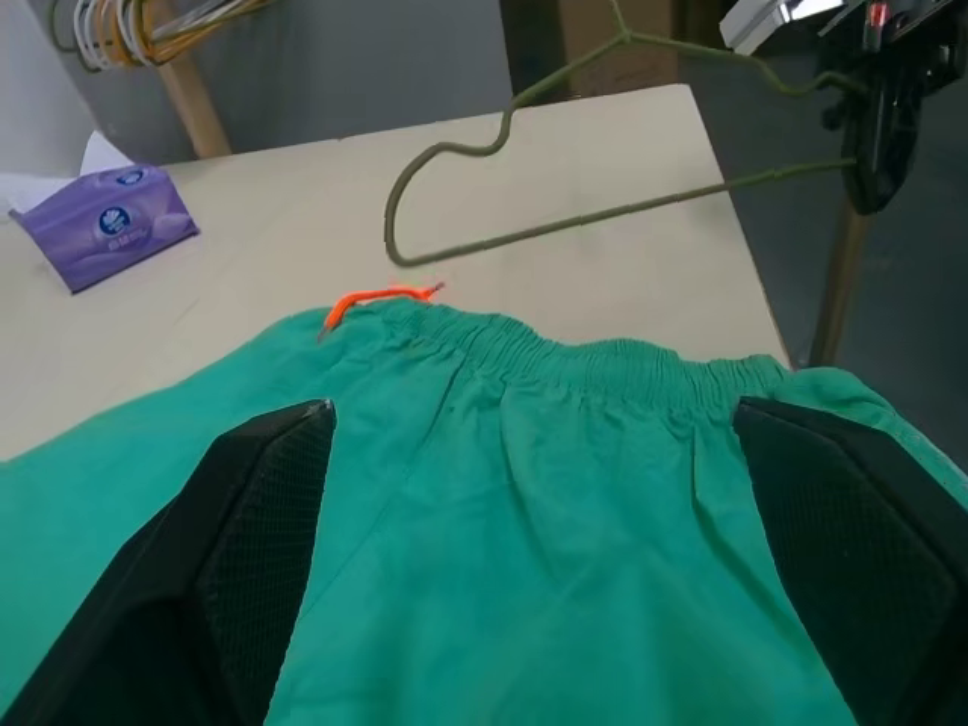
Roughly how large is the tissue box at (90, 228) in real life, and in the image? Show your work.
True size ~ 11.7 cm
Opposite edges: (42, 252), (174, 188)
Size in the image = sqrt((174 - 42)**2 + (252 - 188)**2) = 147 px
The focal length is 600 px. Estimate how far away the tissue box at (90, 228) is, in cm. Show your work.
Distance from the camera = focal length * true size / size in the image = 600 * 11.7 / 147 = 47.8 cm
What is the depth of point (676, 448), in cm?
21.3
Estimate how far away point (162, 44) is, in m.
0.594
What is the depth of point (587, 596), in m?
0.178
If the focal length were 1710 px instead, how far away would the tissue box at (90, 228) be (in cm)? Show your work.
Distance from the camera = focal length * true size / size in the image = 1710 * 11.7 / 147 = 136.1 cm
